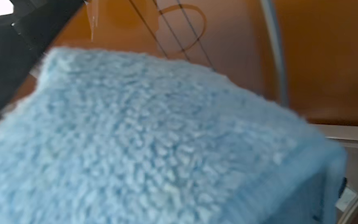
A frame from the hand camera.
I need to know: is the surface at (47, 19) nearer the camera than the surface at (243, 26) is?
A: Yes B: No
A
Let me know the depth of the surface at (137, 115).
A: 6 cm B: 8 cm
A
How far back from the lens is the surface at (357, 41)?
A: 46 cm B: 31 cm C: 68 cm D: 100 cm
B
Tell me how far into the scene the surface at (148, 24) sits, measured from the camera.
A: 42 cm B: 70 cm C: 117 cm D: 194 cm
A
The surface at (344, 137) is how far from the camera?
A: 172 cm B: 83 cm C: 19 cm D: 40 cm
D
